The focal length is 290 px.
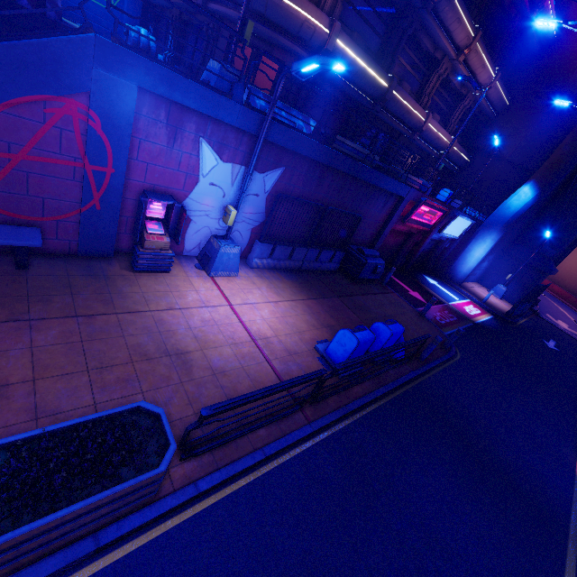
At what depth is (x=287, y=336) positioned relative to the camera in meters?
8.10

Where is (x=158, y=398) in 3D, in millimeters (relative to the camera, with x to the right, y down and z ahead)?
(-2305, 1938, 5105)

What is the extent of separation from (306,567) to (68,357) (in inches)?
199

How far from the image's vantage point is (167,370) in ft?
18.5

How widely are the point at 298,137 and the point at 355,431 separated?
26.9ft

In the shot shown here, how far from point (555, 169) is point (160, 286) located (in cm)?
2679

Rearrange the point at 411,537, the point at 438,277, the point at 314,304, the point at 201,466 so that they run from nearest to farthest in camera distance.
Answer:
the point at 201,466 → the point at 411,537 → the point at 314,304 → the point at 438,277

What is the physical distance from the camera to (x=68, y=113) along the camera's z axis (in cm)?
558

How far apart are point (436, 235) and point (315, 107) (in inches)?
484

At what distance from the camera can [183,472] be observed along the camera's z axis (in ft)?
14.2

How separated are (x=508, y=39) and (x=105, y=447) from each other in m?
31.0

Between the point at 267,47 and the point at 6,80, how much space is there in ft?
39.2

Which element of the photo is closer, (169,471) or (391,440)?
(169,471)

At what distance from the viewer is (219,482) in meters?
4.43

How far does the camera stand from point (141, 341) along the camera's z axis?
5949 millimetres

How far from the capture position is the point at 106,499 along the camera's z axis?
3123mm

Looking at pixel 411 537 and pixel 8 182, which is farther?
pixel 8 182

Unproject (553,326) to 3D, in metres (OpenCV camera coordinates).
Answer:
(23.49, 3.40, 25.61)

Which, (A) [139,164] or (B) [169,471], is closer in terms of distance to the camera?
(B) [169,471]

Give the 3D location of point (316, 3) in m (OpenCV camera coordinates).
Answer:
(1.22, -12.22, 12.35)

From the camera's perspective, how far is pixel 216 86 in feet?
24.3

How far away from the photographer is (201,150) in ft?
25.0

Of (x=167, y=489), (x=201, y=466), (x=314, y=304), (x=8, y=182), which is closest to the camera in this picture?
(x=167, y=489)
